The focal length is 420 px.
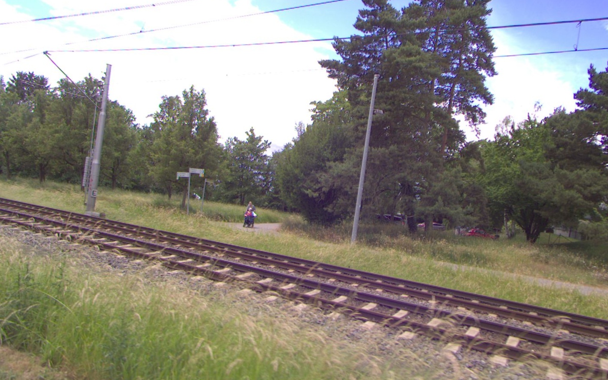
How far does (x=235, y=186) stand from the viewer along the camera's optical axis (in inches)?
2614

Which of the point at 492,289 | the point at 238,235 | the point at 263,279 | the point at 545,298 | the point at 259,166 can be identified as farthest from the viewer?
the point at 259,166

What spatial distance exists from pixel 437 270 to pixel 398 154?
376 inches

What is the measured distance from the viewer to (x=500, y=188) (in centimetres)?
3710

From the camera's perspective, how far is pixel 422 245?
19967mm

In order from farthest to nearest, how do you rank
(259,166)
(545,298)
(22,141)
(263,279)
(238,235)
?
1. (259,166)
2. (22,141)
3. (238,235)
4. (545,298)
5. (263,279)

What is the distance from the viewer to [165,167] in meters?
31.5

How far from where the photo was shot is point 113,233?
15427 mm

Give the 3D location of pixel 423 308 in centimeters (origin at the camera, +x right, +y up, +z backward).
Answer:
(225, -215, -772)

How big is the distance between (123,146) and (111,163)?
8.47m

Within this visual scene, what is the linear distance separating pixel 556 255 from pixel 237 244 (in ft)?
56.6

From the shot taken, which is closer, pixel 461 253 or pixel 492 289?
pixel 492 289

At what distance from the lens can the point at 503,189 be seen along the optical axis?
35975 mm

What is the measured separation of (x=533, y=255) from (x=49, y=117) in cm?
3973

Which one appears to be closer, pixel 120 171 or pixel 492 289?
pixel 492 289

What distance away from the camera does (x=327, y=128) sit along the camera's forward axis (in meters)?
26.8

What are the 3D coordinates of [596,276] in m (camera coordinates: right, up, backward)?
(12.50, -3.54, -17.16)

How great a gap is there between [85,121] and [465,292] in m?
38.0

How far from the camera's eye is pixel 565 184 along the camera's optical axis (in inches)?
916

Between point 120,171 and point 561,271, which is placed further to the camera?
point 120,171

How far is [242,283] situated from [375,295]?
2.67 meters

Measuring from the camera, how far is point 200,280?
8.50m

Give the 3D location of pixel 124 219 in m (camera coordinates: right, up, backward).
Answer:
(-9.16, -1.50, -22.17)
